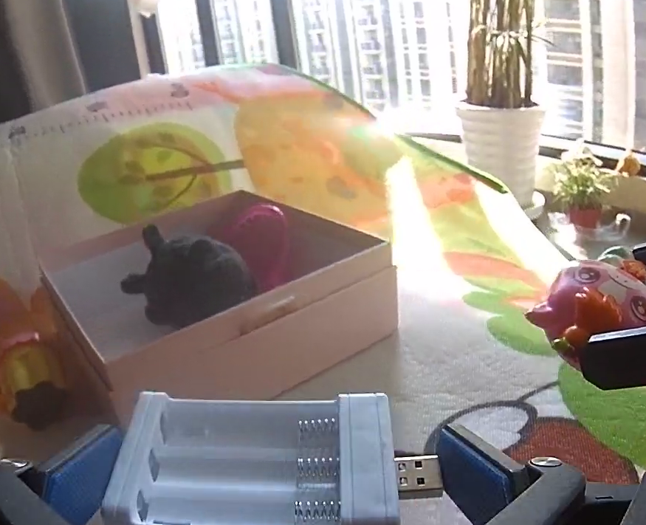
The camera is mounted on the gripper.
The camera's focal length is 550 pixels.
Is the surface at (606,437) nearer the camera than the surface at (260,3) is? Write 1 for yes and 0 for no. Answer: 1
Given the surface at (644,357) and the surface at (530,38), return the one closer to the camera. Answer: the surface at (644,357)
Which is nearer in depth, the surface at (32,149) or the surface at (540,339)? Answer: the surface at (540,339)
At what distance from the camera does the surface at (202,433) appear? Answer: approx. 14.0 centimetres
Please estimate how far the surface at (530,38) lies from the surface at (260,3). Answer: approx. 168.4 centimetres
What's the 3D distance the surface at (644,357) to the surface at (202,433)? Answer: approx. 14.1 centimetres
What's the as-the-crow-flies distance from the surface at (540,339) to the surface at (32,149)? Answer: approx. 50.3 centimetres
